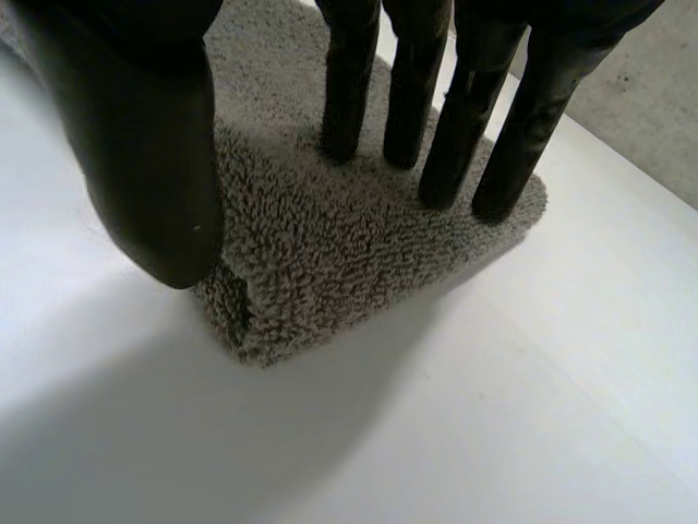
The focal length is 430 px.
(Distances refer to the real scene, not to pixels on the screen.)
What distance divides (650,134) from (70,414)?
0.716m

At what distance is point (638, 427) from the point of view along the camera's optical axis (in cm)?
19.2

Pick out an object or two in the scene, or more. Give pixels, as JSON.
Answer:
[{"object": "towel", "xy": [317, 263]}]

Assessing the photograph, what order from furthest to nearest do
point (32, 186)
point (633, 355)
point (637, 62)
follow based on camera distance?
point (637, 62), point (633, 355), point (32, 186)

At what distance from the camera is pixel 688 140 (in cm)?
56.4

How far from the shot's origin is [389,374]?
155 millimetres

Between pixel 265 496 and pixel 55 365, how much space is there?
6.6cm

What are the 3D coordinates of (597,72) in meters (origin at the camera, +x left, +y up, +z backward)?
(-0.354, 0.261, -0.599)

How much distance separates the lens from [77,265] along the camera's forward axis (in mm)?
133

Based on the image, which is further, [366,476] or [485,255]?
[485,255]

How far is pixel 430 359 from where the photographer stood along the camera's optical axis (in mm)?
167

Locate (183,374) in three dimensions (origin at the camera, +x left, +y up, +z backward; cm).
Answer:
(4.7, -3.4, -12.5)

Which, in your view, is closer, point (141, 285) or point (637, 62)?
point (141, 285)

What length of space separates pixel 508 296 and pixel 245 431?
0.497 feet

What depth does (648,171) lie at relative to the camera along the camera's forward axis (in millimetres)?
601

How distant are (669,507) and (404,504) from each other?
12.3 centimetres

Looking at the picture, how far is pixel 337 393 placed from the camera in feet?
0.462

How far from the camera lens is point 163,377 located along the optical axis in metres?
0.123
